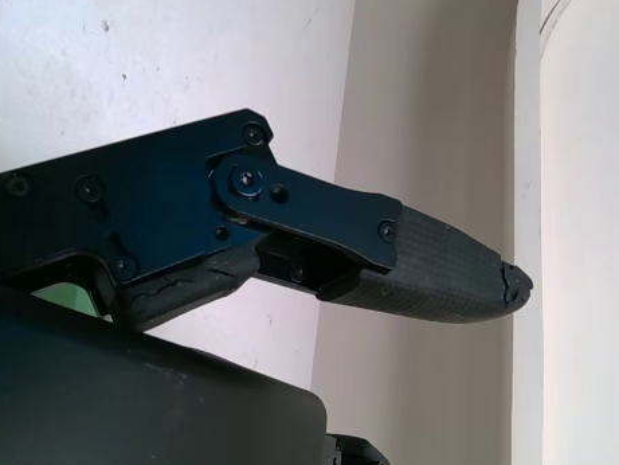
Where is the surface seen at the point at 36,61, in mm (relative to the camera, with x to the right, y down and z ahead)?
(-115, -72, 221)

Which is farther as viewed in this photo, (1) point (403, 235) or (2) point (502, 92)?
(2) point (502, 92)

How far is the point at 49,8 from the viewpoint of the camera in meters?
0.228

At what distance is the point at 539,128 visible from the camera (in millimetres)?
881

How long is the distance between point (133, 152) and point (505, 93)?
3.147ft

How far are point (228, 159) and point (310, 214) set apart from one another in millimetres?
17

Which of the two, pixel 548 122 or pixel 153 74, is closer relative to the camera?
pixel 153 74

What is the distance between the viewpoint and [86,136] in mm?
253

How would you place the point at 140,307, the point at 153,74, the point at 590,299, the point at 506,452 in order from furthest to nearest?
the point at 590,299 → the point at 506,452 → the point at 153,74 → the point at 140,307

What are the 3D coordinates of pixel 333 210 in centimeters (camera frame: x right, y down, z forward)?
(0.4, -0.4, 9.4)

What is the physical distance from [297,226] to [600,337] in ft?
2.892

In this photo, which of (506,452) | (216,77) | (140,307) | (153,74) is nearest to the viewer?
(140,307)

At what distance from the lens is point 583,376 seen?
812 mm

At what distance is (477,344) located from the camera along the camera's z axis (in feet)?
2.432

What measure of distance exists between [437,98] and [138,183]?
3.100 feet

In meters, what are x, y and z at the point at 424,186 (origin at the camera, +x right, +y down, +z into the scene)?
(0.194, -0.077, 0.913)

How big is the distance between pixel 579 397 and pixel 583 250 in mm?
237

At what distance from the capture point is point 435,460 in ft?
2.264

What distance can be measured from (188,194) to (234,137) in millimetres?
14

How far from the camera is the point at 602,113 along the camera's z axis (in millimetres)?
959

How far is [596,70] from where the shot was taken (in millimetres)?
993

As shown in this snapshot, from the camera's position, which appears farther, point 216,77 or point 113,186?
point 216,77

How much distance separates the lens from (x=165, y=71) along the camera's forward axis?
0.326 metres
